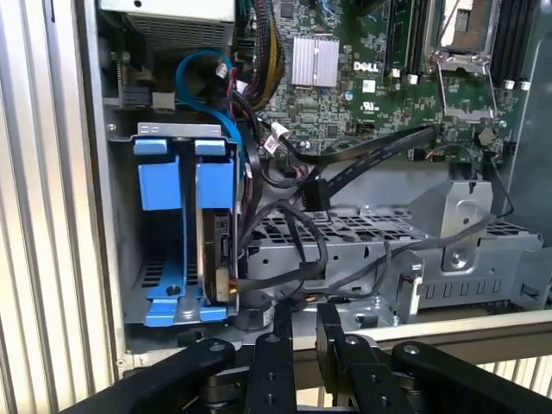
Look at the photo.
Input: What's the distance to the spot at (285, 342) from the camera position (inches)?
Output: Somewhere near 4.3 inches.
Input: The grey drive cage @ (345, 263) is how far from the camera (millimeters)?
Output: Roughly 293 millimeters.
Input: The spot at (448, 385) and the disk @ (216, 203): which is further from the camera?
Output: Looks like the disk @ (216, 203).
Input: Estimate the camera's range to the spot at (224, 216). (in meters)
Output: 0.208 meters or so.
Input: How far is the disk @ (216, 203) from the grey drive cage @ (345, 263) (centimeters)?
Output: They're about 14.2 centimeters apart.
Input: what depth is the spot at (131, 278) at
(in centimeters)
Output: Close to 23.8 centimeters.
